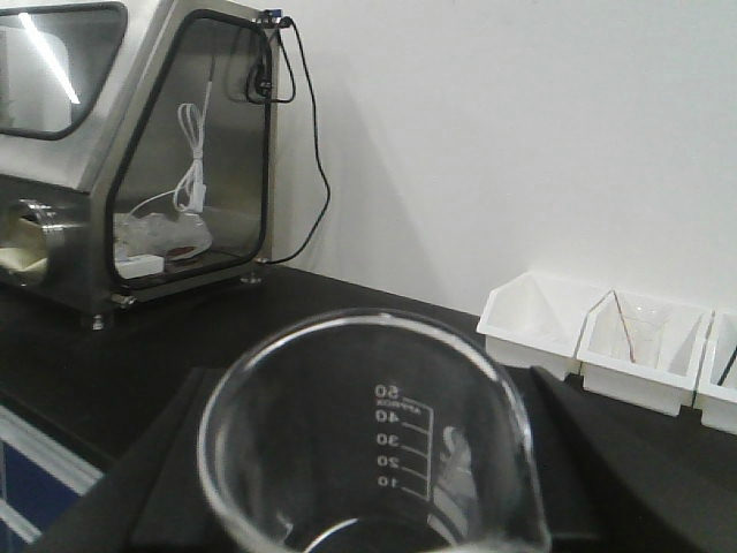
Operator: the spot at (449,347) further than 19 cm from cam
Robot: nope
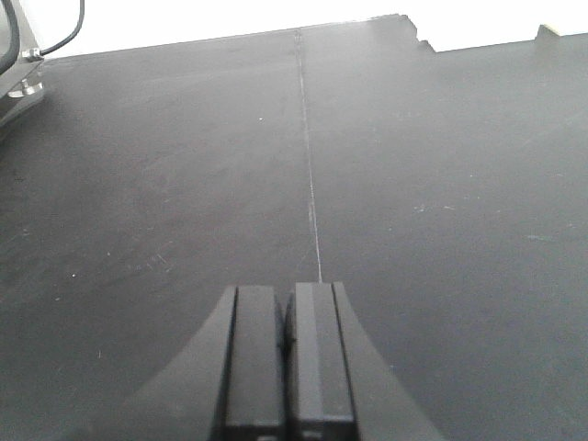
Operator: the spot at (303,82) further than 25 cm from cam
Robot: yep
